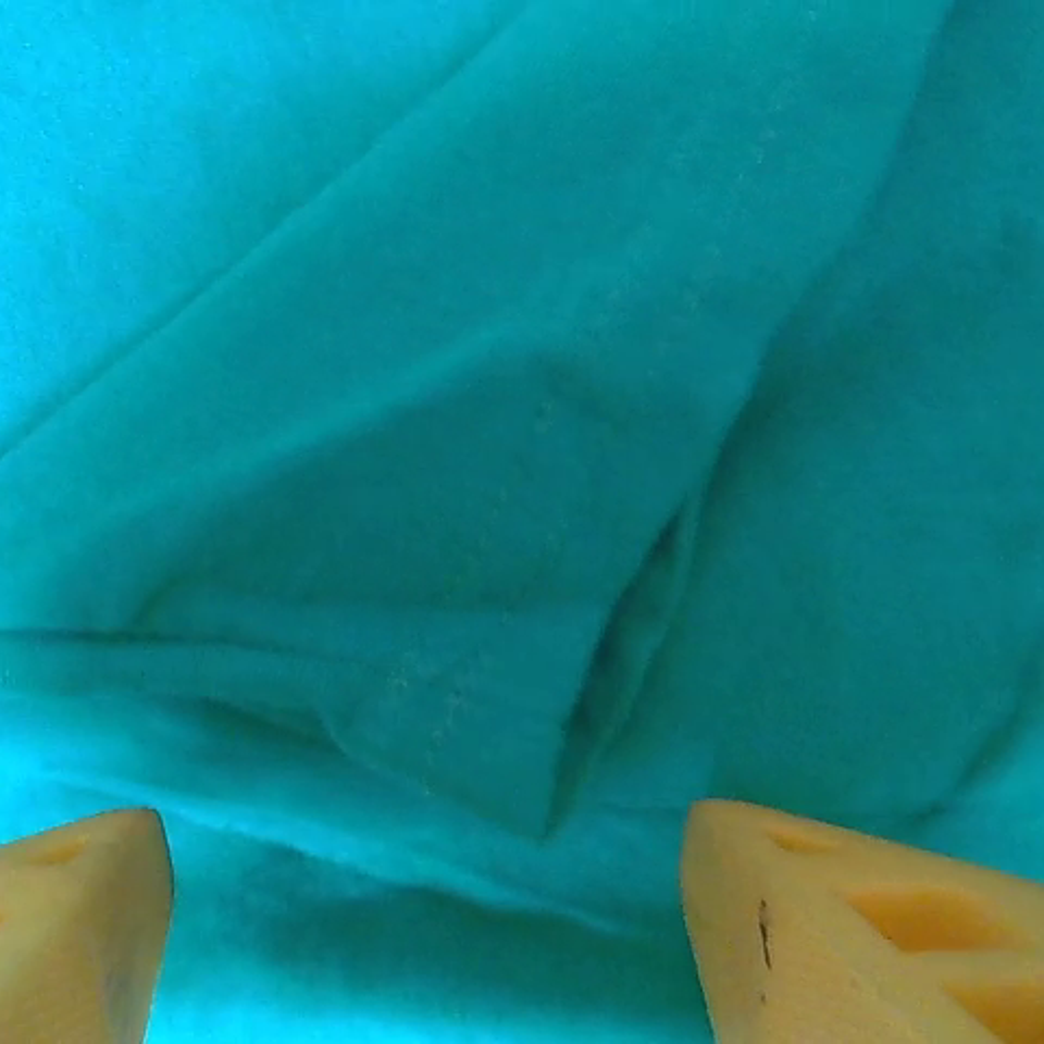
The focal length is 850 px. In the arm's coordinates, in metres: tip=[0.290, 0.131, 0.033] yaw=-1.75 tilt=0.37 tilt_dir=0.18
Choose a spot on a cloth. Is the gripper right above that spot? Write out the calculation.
Cloth: pixel (536, 425)
Spot straight below the gripper: (435, 810)
Offset right in the image ≈ 0.012 m
Offset up in the image ≈ 0.046 m
Image right, in the arm's axes = (cos(yaw), sin(yaw)) = (cos(-1.75), sin(-1.75)) = (-0.178, -0.984)
Image up, in the arm's axes = (-sin(yaw), cos(yaw)) = (0.984, -0.178)
Move = offset right * image right + offset up * image up = 0.012 * (-0.178, -0.984) + 0.046 * (0.984, -0.178) = (0.043, -0.020) m
Goal = tip + move = (0.290, 0.131) + (0.043, -0.020) = (0.333, 0.111) m
Distance to move = sqrt(0.043^2 + (-0.020)^2) = 0.047 m
Lined up (within 0.02 m)? 0.047 >= 0.02, so no
